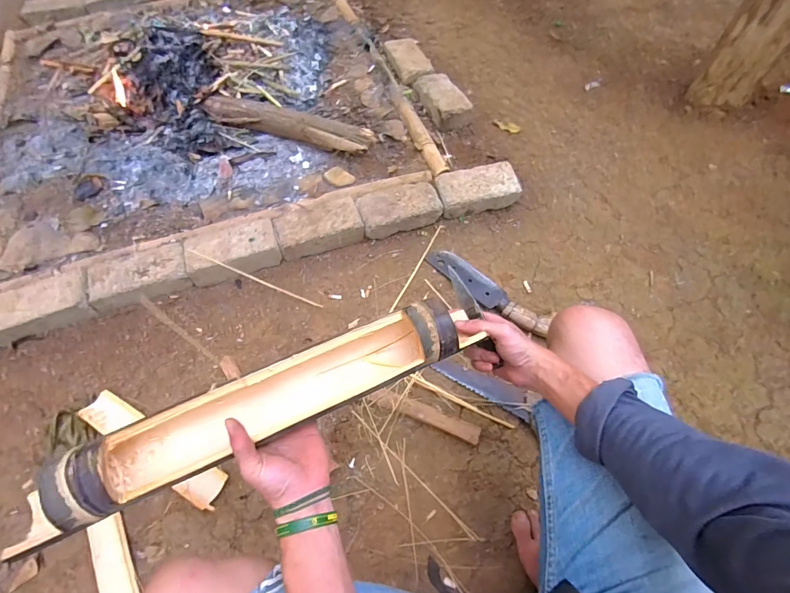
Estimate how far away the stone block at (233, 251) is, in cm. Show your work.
Edges: (185, 265), (276, 238)
Actual size ≈ 23.0 cm
Apparent size = √((276 - 185)² + (265 - 238)²) = 95 px
Focal length ≈ 390 px
Distance = focal length × actual size / apparent size = 390 × 23.0 / 95 = 94.4 cm
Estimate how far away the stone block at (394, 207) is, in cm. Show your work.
Edges: (361, 220), (439, 198)
Actual size ≈ 20.9 cm
Apparent size = √((439 - 361)² + (220 - 198)²) = 81 px
Distance = focal length × actual size / apparent size = 390 × 20.9 / 81 = 100.6 cm
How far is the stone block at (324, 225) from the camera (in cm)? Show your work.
Edges: (278, 241), (361, 218)
Actual size ≈ 21.7 cm
Apparent size = √((361 - 278)² + (241 - 218)²) = 86 px
Distance = focal length × actual size / apparent size = 390 × 21.7 / 86 = 98.4 cm
